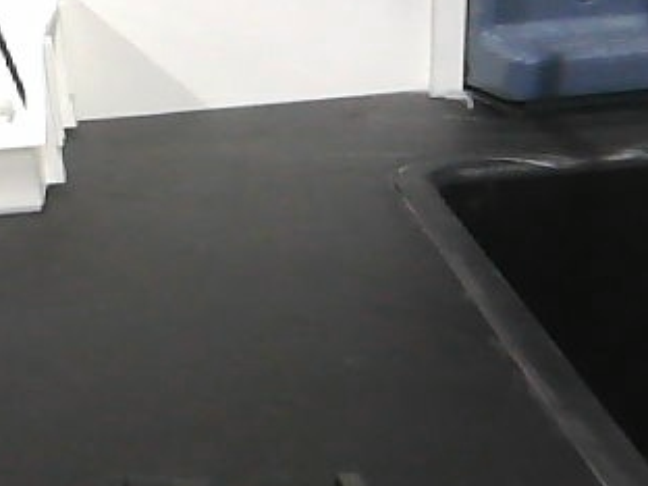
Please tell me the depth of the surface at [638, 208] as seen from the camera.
Roughly 75.8 cm from the viewpoint.
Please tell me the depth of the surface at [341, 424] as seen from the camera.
Roughly 45.1 cm from the viewpoint.
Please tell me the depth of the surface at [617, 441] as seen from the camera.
Roughly 43.4 cm from the viewpoint.
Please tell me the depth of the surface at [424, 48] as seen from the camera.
Roughly 92.2 cm from the viewpoint.
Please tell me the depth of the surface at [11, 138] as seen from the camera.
Roughly 65.1 cm from the viewpoint.
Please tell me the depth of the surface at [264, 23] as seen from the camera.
Roughly 88.8 cm from the viewpoint.
